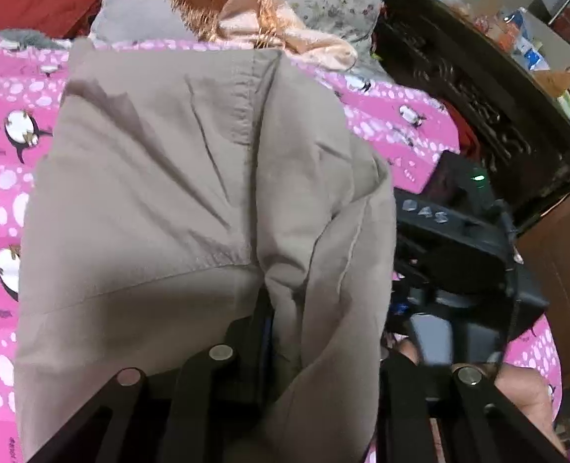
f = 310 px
Point to a dark carved cabinet, then give the depth in centimetres.
=> (472, 89), 67.3 centimeters
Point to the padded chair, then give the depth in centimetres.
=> Not in frame.
Where in the image do you see a peach fringed cloth, and how far from the camera (in centimetres)?
=> (234, 9), 44.7 centimeters
Point to the beige jacket.
=> (175, 199)
How far from the camera would you say the surface at (326, 169) is?
=> 12.0 centimeters.
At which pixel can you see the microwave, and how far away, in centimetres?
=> Microwave not found.
